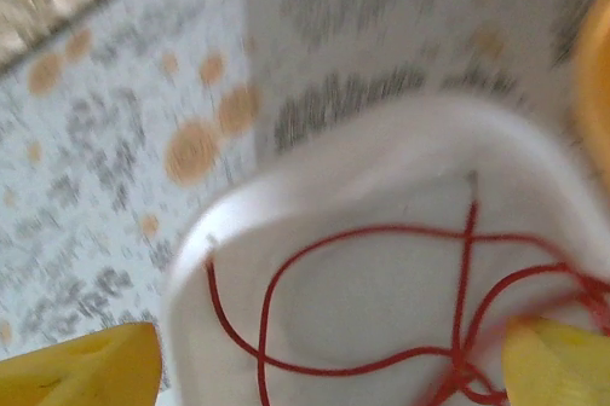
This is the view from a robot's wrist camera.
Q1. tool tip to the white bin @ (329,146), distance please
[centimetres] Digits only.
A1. 9.5

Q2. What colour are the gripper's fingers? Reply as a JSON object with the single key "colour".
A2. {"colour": "yellow"}

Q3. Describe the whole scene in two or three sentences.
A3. A white container with rounded corners sits on a pale surface patterned with grey markings and tan spots, and a tangled red cord lies in it. Yellow gripper fingers show at the lower left and lower right, and part of a blurry orange object is visible at the upper right. The picture is somewhat blurred.

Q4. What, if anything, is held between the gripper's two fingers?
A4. Nothing appears to be gripped between the two fingers, which are spread apart.

